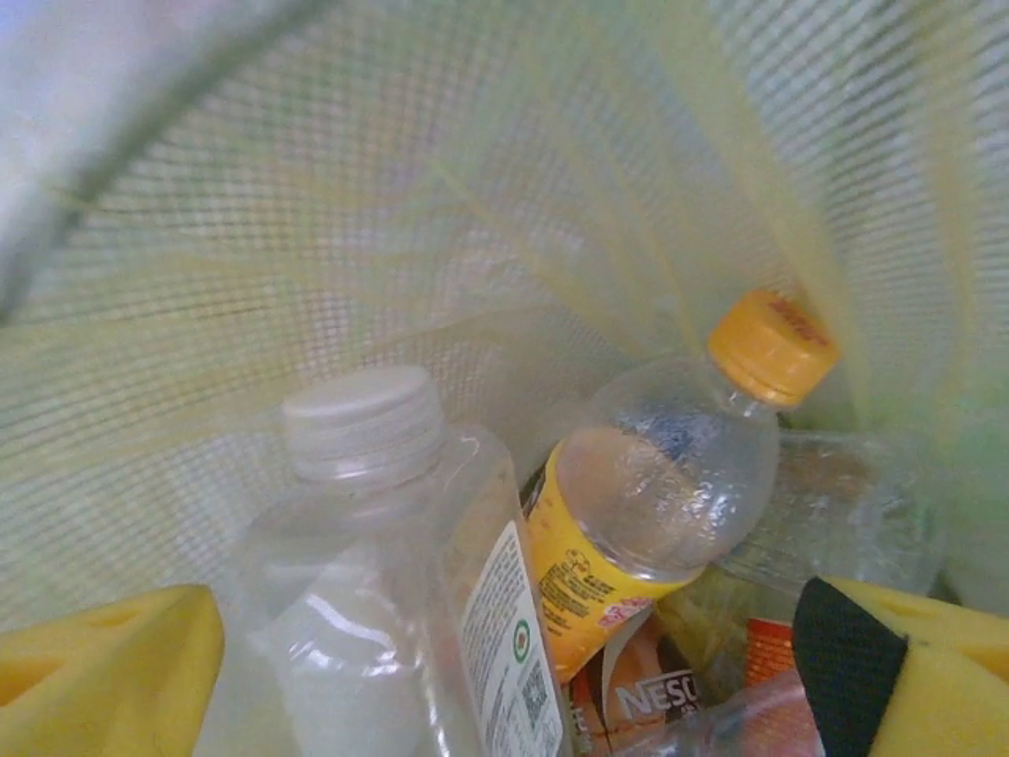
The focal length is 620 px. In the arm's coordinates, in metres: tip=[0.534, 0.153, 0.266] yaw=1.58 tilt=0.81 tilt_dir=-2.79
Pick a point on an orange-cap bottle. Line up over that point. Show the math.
Orange-cap bottle: pixel (678, 475)
Where the gripper would land: (625, 590)
Offset right in the picture ≈ 0.020 m
Offset up in the picture ≈ 0.031 m
Picture right, in the arm's axes = (cos(yaw), sin(yaw)) = (cos(1.58), sin(1.58)) = (-0.009, 1.000)
Picture up, in the arm's axes = (-sin(yaw), cos(yaw)) = (-1.000, -0.009)
Move = offset right * picture right + offset up * picture up = 0.020 * (-0.009, 1.000) + 0.031 * (-1.000, -0.009) = (-0.031, 0.020) m
Target = tip + move = (0.534, 0.153) + (-0.031, 0.020) = (0.503, 0.173) m
Length of the move = sqrt((-0.031)^2 + 0.020^2) = 0.037 m
Lined up before the move (within 0.02 m)? 0.037 >= 0.02, so no
